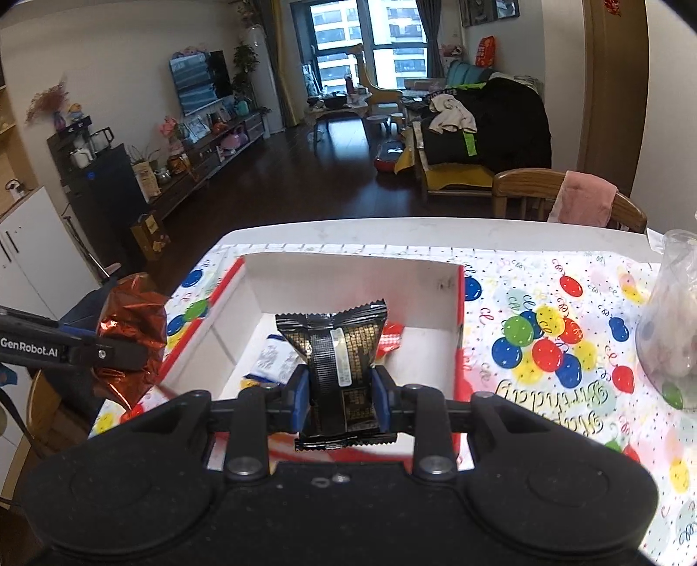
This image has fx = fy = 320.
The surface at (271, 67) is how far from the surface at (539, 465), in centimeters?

509.3 cm

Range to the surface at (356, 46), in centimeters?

354.7 cm

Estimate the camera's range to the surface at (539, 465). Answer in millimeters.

50 mm

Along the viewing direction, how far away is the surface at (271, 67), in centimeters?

374.2 cm

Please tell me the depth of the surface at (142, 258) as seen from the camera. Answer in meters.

2.111 m

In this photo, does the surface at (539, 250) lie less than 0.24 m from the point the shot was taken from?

no

